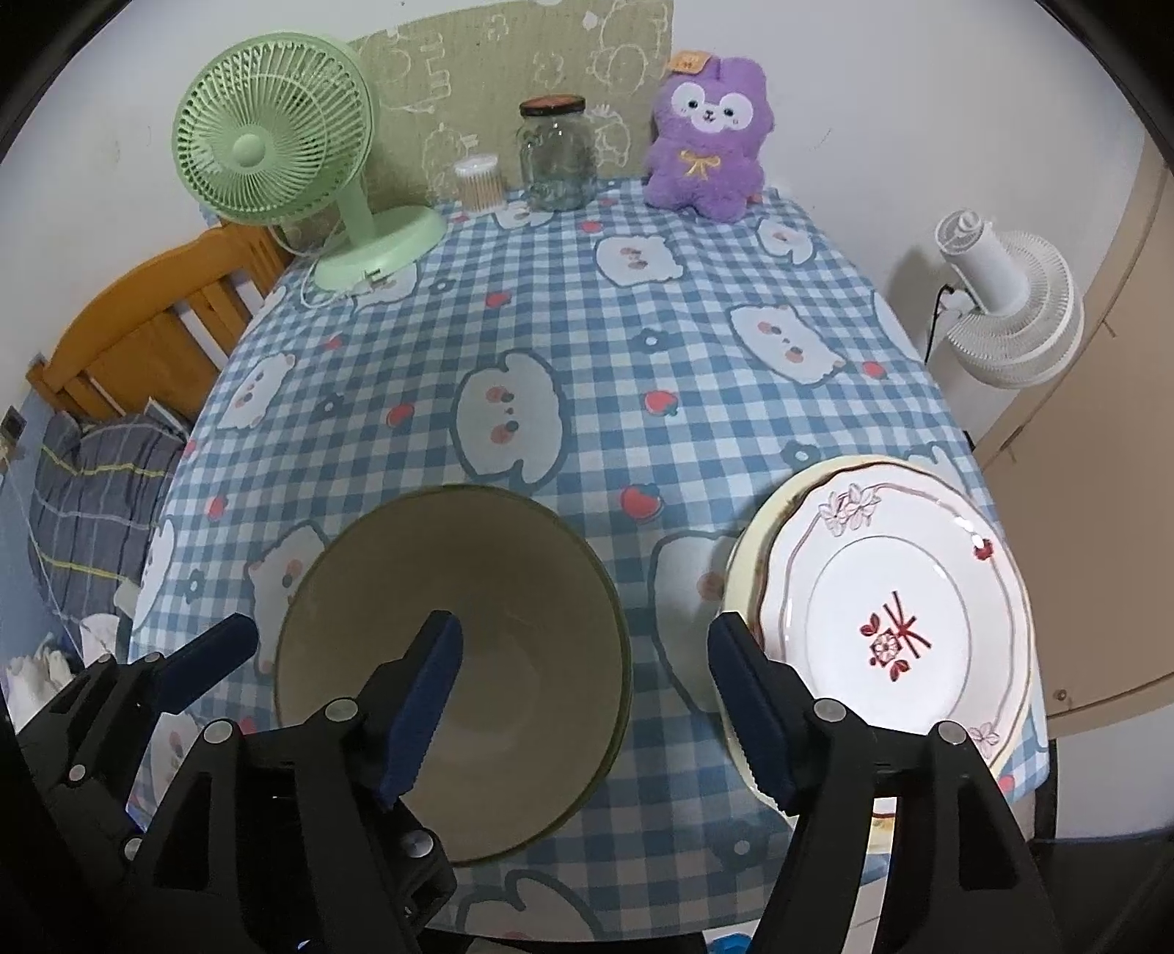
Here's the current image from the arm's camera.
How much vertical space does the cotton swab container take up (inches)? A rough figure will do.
Approx. 3 inches
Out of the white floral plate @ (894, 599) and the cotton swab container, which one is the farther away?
The cotton swab container
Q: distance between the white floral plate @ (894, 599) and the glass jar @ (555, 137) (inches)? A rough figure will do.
Approx. 20 inches
